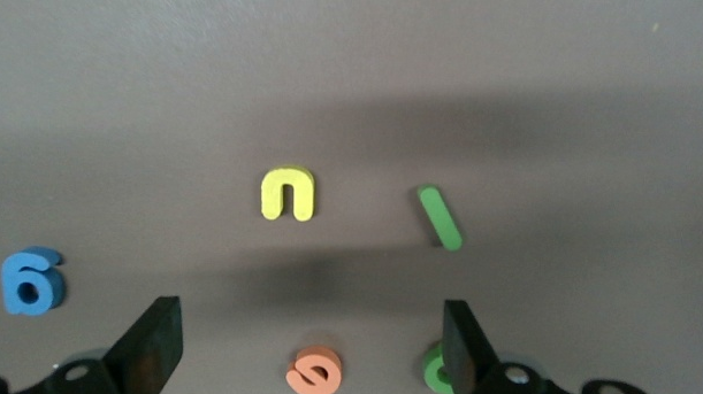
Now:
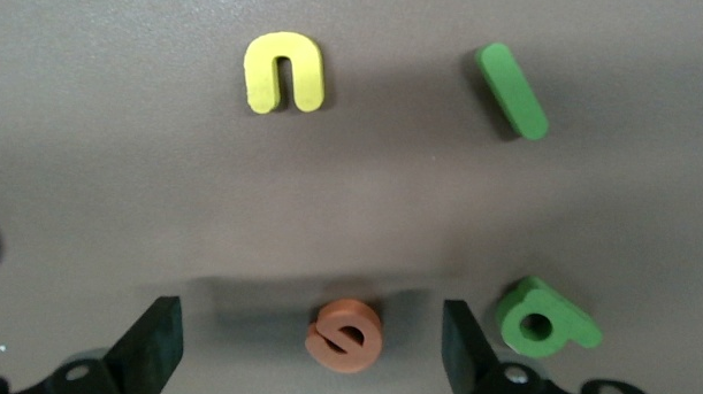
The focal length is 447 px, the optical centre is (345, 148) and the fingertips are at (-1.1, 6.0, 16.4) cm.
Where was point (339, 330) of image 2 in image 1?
[311, 368]
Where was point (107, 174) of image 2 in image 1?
[154, 247]
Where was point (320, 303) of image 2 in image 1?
[298, 348]
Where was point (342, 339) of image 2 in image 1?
[312, 375]
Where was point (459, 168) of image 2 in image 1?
[401, 262]
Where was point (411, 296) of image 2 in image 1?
[362, 348]
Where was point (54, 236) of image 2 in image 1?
[107, 287]
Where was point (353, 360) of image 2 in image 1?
[320, 390]
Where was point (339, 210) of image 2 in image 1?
[317, 284]
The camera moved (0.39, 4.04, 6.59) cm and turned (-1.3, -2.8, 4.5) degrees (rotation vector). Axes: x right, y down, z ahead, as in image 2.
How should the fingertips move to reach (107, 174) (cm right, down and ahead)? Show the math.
In image 1: (154, 247)
Lens distortion: small
Corrected for the turn = (154, 247) rotated by (1.3, 2.8, -4.5) degrees = (188, 248)
Shift in x = 188 - 107 = 81 px
Pixels from centre = 188 - 345 = -157 px
Depth = (focal length * move right - pixels from centre * move ahead) / shift = (447 * 0.39 - (-157) * 6.59) / 81 = (174.33 - (-1034.63)) / 81 = 1208.96 / 81 = 14.9 cm
Right of the camera = (x - centre x) * depth / focal length = (107 - 345) * 14.9 / 447 = -7.9 cm
Down from the camera = (y - centre y) * depth / focal length = (174 - 148) * 14.9 / 447 = 0.9 cm
From the fingertips = (right, down, depth) - fingertips = (-7.9, 0.9, 14.9) - (-1.1, 6.0, 16.4) = (-6.8, -5.1, -1.5) cm
Between the fingers? no
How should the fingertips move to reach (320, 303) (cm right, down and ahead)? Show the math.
In image 1: (298, 348)
Lens distortion: small
Corrected for the turn = (298, 348) rotated by (1.3, 2.8, -4.5) degrees = (336, 338)
Shift in y = 338 - 303 = 35 px
Pixels from centre = 338 - 148 = 190 px
Depth = (focal length * move down - pixels from centre * move ahead) / shift = (447 * 4.04 - 190 * 6.59) / 35 = (1805.88 - 1252.1) / 35 = 553.78 / 35 = 15.8 cm
Right of the camera = (x - centre x) * depth / focal length = (320 - 345) * 15.8 / 447 = -0.9 cm
Down from the camera = (y - centre y) * depth / focal length = (303 - 148) * 15.8 / 447 = 5.5 cm
From the fingertips = (right, down, depth) - fingertips = (-0.9, 5.5, 15.8) - (-1.1, 6.0, 16.4) = (0.2, -0.5, -0.6) cm
Between the fingers? yes
